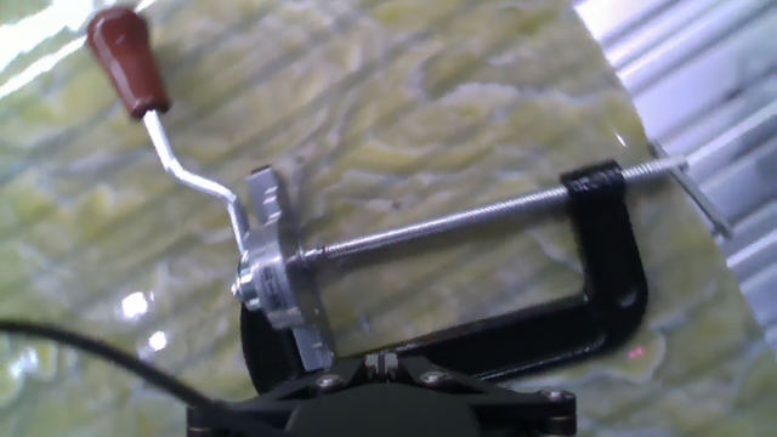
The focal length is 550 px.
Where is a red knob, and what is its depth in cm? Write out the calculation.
Pixel: (117, 32)
Edge pixels: (105, 70), (151, 55)
Span in the image = sqrt((151 - 105)^2 + (70 - 55)^2) = 48 px
Physical span: about 3.1 cm
Depth = focal length * physical span / span in the image = 550 * 3.1 / 48 = 35.5 cm
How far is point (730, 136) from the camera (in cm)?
40.6
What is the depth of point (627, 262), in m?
0.396
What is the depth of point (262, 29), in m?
0.415
